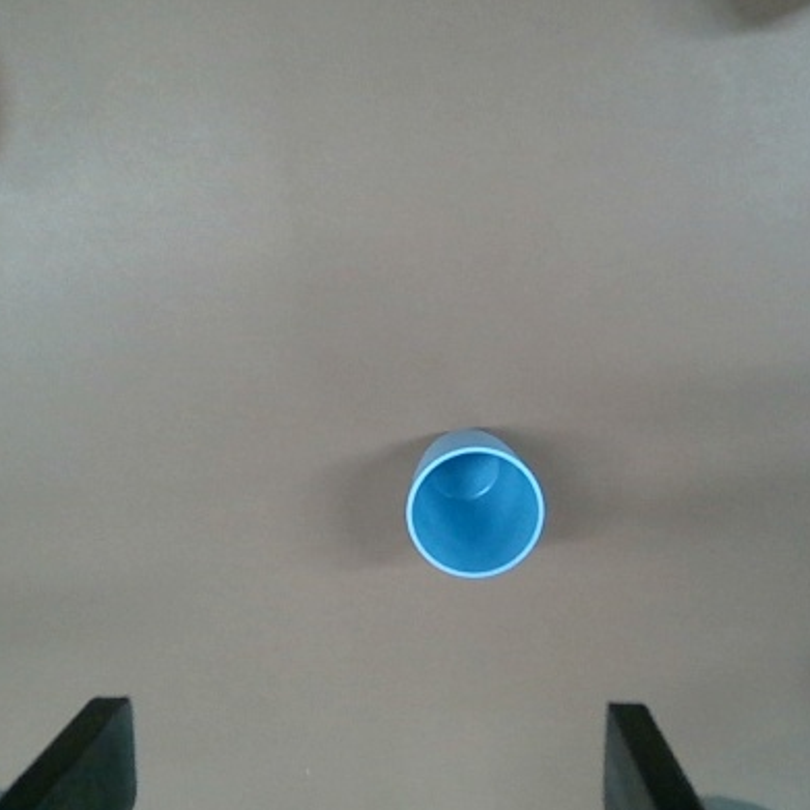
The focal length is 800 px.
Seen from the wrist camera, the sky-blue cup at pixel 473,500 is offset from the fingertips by 44 mm to the right.
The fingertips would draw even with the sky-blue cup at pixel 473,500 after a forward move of 390 mm.
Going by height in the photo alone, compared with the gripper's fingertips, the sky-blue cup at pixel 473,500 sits higher.
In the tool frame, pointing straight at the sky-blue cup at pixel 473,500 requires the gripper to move down.
